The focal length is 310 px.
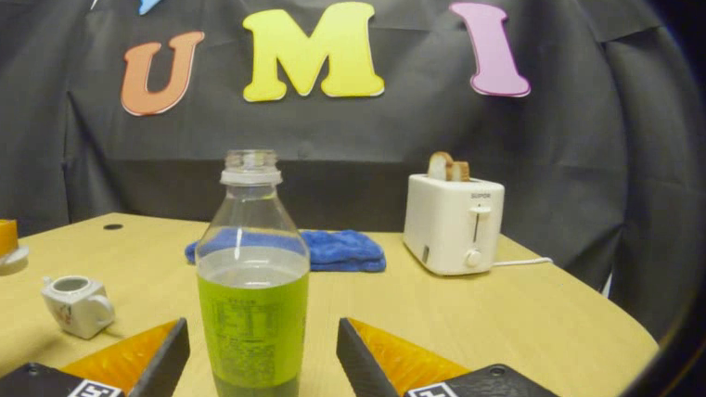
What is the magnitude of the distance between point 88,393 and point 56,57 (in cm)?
141.8

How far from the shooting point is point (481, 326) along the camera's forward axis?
0.982 feet

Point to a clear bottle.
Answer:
(253, 298)

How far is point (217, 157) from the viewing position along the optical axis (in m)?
0.694

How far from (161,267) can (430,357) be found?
44.1 cm

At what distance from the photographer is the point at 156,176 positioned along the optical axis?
2.315 feet

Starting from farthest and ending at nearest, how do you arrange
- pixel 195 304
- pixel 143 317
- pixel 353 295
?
pixel 353 295
pixel 195 304
pixel 143 317

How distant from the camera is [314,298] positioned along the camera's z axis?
0.368m

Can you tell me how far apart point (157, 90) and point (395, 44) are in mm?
700

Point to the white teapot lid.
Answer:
[7, 261]

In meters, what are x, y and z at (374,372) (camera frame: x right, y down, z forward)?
(0.013, 0.074, 0.097)

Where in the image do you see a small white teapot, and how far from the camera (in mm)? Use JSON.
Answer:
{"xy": [77, 306], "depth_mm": 167}

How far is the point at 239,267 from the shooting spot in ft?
0.404

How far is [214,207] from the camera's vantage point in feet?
2.358

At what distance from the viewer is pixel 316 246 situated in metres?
0.506

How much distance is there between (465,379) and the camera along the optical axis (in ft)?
0.261

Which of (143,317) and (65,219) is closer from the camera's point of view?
(143,317)

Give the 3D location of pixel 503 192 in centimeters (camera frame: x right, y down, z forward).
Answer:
(23.9, -0.9, 42.4)

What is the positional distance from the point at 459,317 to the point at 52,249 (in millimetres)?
727

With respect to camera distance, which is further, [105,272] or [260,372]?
[105,272]
